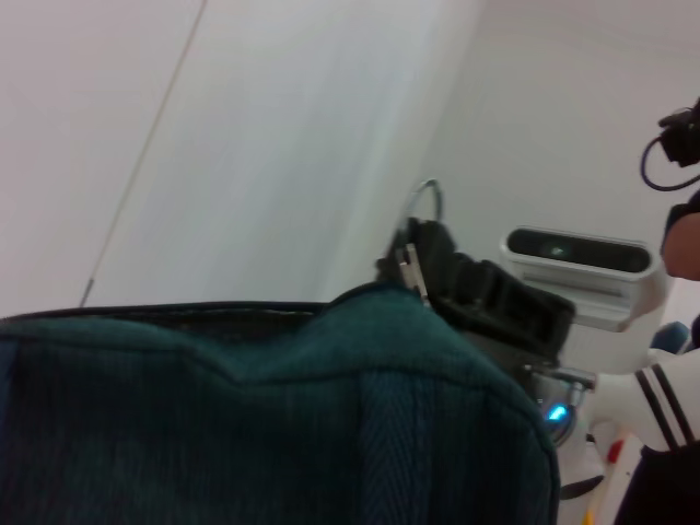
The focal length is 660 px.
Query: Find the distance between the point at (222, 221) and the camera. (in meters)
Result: 0.786 m
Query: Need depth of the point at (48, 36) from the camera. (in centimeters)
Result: 46.2 cm
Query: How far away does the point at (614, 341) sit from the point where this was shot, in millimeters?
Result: 1539 mm
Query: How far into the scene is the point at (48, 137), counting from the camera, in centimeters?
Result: 49.7 cm
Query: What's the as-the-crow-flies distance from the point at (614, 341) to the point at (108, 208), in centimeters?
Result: 128.0 cm
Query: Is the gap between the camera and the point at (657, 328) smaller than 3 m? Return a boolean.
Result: True
